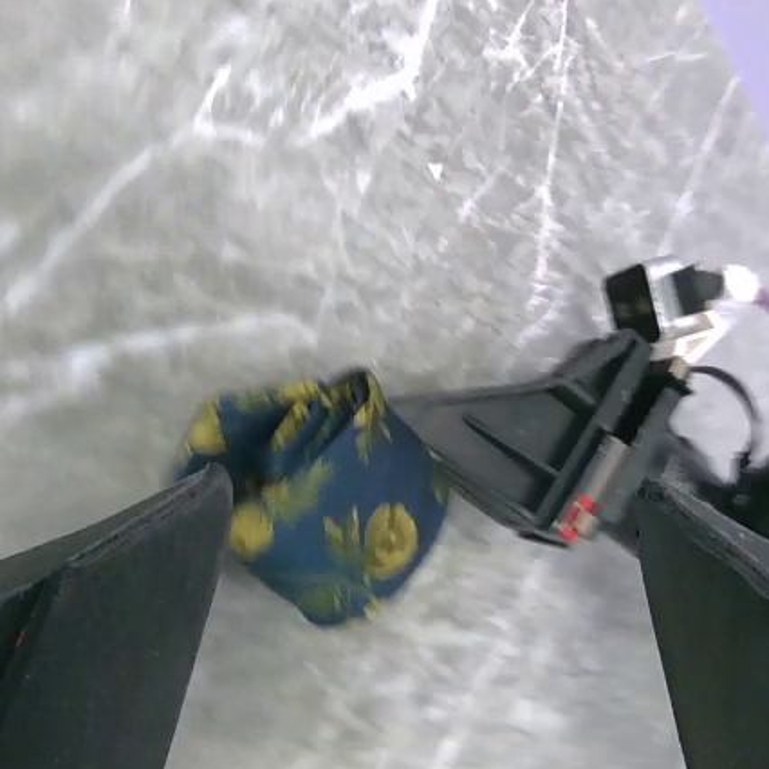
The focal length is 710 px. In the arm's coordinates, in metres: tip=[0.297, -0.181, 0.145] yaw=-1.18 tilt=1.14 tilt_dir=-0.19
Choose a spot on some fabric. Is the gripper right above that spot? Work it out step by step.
Fabric: pixel (340, 490)
Where the gripper would land: (132, 450)
Offset right in the picture ≈ 0.036 m
Offset up in the picture ≈ -0.012 m
Picture right, in the arm's axes = (cos(yaw), sin(yaw)) = (cos(-1.18), sin(-1.18)) = (0.381, -0.925)
Picture up, in the arm's axes = (-sin(yaw), cos(yaw)) = (0.925, 0.381)
Move = offset right * picture right + offset up * picture up = 0.036 * (0.381, -0.925) + (-0.012) * (0.925, 0.381) = (0.003, -0.038) m
Goal = tip + move = (0.297, -0.181) + (0.003, -0.038) = (0.300, -0.219) m
Length of the move = sqrt(0.003^2 + (-0.038)^2) = 0.038 m
Lined up (within 0.02 m)? 0.038 >= 0.02, so no
